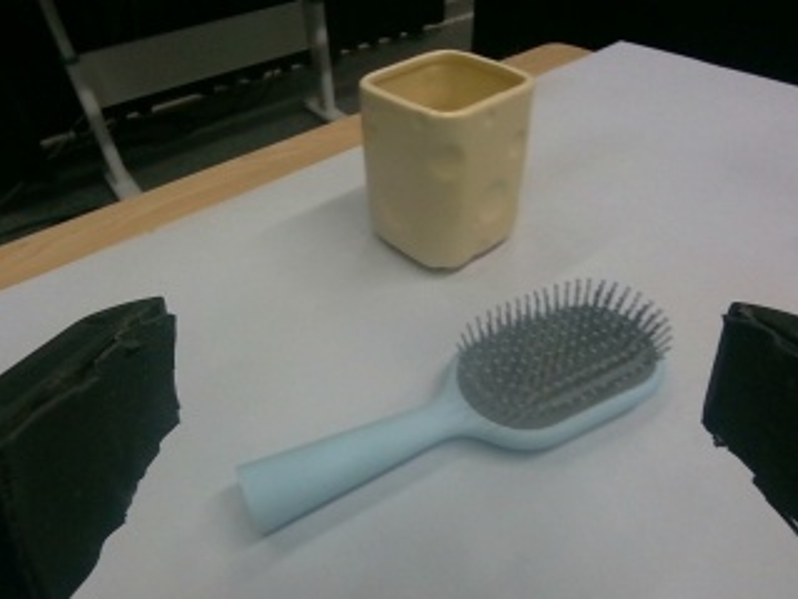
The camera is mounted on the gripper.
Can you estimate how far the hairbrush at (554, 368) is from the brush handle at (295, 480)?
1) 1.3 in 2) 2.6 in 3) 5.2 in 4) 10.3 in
3) 5.2 in

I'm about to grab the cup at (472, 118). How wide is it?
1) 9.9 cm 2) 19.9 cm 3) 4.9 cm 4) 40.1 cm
1) 9.9 cm

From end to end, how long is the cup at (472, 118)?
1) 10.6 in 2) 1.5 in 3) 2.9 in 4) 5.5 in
4) 5.5 in

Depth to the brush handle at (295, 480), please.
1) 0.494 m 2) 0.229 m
2) 0.229 m

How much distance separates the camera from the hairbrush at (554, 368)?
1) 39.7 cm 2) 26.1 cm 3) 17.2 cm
2) 26.1 cm

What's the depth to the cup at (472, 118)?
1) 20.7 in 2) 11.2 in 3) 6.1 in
2) 11.2 in

